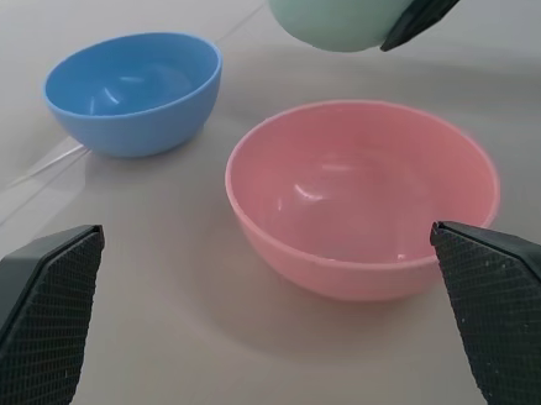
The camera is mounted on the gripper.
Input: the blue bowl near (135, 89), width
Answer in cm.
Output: I'd put it at 11.6cm.
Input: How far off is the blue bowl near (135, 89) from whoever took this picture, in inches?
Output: Close to 16.3in.
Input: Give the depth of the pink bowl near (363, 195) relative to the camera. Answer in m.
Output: Depth: 0.291m.
